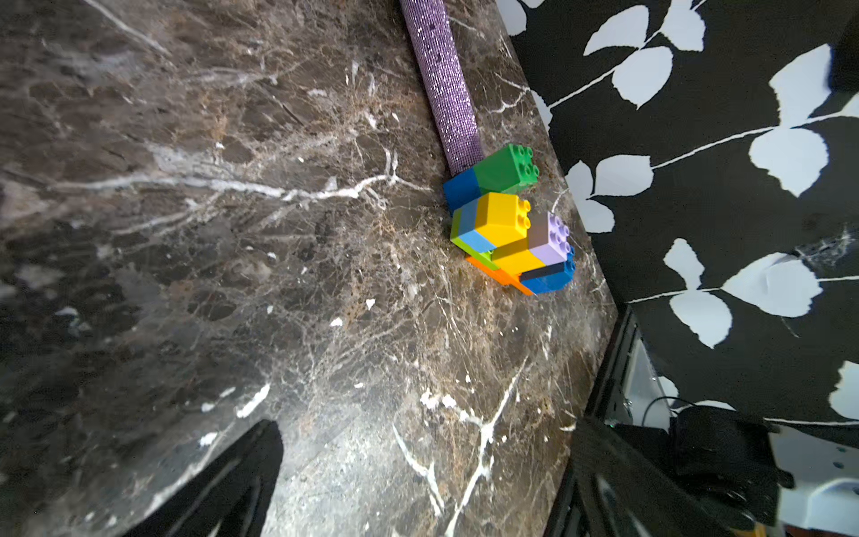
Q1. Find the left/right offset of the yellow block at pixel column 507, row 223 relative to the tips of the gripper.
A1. Looks like 2.7 in to the right.

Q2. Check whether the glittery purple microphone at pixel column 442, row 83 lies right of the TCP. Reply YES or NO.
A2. YES

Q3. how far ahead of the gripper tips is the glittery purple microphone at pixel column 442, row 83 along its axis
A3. Something like 10.5 in.

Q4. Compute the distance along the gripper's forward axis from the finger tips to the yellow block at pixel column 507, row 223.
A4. 6.5 in in the pointing direction.

